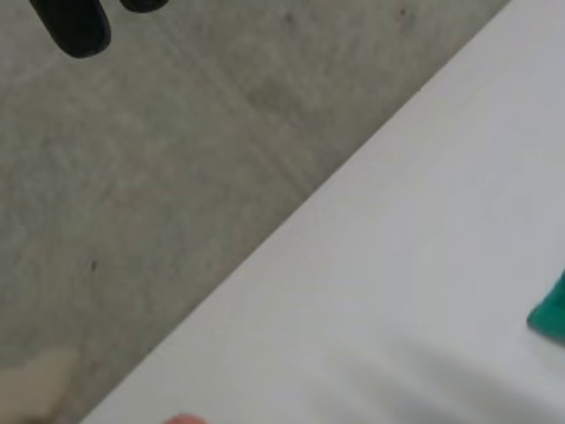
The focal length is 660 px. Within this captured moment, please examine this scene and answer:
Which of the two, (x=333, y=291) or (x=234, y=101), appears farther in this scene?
(x=234, y=101)

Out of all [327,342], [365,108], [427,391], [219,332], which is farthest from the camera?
[365,108]

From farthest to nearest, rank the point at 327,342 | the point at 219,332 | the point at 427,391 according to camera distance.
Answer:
the point at 219,332, the point at 327,342, the point at 427,391

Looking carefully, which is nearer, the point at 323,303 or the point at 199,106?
the point at 323,303

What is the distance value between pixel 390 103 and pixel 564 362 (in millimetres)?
483

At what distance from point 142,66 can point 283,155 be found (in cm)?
16.5

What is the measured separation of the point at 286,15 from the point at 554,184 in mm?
378

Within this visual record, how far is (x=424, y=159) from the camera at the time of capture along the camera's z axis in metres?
0.564

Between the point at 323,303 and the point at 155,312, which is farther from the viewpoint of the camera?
the point at 155,312

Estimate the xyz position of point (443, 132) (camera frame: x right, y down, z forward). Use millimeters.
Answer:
(144, -72, 583)

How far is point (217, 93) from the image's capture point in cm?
66.4

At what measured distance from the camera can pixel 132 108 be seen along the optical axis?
63.9 centimetres

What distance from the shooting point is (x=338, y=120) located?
71.0cm

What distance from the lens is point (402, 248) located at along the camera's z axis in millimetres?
463

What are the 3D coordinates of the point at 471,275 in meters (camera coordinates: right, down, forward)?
(0.111, 0.037, 0.379)

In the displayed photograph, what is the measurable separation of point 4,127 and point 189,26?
0.632 ft

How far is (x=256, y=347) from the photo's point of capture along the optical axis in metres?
0.502

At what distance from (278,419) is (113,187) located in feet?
1.056

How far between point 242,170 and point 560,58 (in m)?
0.322

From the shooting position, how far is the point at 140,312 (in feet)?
2.164

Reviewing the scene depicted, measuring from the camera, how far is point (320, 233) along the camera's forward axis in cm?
59.8

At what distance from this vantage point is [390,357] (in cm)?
37.2

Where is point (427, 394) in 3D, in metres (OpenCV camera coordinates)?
(0.073, 0.091, 0.326)
